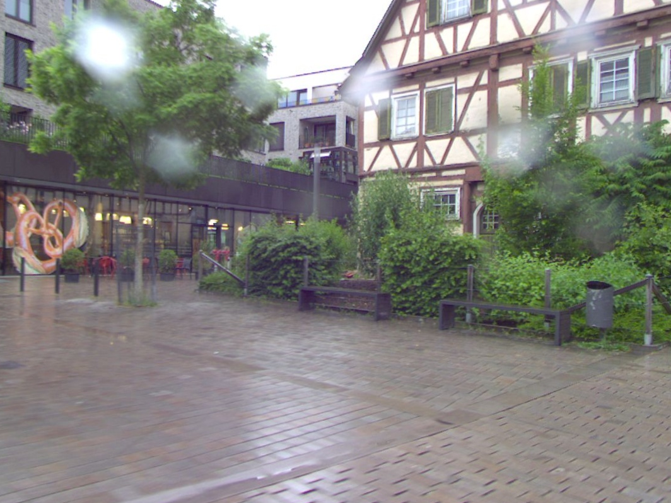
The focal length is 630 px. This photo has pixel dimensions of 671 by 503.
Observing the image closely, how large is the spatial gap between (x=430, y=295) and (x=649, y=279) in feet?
12.0

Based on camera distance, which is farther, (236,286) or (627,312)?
(236,286)

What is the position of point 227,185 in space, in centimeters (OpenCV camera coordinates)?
(-542, -321, 3101)

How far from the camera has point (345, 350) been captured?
8592mm

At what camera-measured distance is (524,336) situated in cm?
1052

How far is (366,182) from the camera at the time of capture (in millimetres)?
17280

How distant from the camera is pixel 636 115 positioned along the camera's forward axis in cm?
1576

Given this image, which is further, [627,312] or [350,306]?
[350,306]

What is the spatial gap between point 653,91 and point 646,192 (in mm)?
3085

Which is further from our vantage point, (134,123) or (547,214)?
(547,214)

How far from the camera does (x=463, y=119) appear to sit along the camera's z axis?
1852cm

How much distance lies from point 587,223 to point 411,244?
13.0 ft

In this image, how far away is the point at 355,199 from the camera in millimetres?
17068

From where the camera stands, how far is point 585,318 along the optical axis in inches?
417

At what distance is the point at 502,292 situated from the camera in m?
12.2

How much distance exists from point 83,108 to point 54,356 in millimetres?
6905

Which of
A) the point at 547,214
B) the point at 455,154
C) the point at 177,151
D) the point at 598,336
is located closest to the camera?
the point at 598,336

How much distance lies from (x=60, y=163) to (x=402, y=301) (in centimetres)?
1570

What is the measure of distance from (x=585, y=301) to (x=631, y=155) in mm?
5544

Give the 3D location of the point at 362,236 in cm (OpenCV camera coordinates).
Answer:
(67, -38, 1706)

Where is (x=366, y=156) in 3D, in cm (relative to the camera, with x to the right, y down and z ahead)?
(94, -296, 2058)

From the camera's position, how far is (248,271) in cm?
1553

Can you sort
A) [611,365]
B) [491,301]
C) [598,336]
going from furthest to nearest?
[491,301] → [598,336] → [611,365]
